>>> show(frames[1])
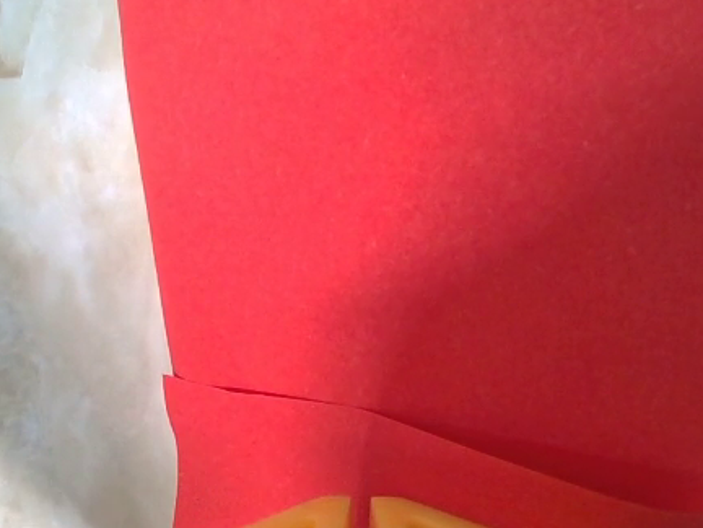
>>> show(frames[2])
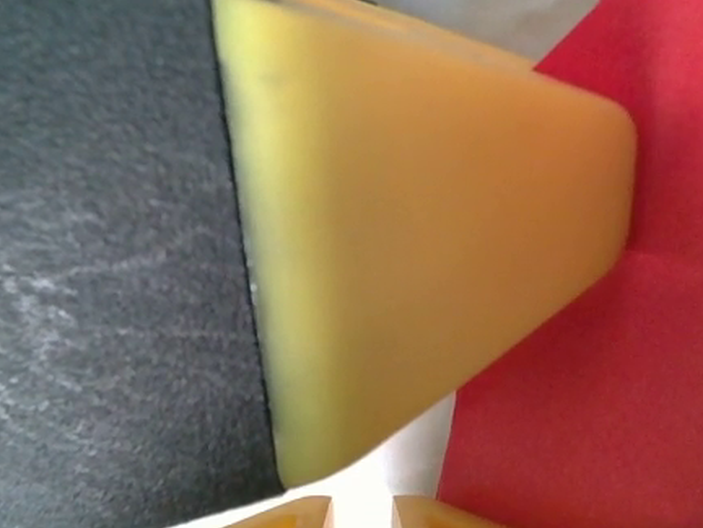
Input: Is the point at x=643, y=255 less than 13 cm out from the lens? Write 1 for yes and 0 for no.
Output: 1
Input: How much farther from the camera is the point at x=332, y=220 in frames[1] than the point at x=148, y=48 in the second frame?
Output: 5.3 cm
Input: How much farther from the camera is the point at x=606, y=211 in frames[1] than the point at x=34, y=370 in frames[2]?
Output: 2.6 cm
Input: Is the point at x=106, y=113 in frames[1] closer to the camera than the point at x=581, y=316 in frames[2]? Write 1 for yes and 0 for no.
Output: 0
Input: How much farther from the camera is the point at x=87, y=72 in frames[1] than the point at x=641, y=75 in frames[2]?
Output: 5.6 cm
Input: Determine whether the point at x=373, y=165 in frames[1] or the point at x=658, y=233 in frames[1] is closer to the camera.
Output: the point at x=658, y=233 in frames[1]
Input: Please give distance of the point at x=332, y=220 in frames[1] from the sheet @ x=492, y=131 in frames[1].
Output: about 2.6 cm
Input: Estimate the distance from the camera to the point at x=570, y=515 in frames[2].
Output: about 7.4 cm
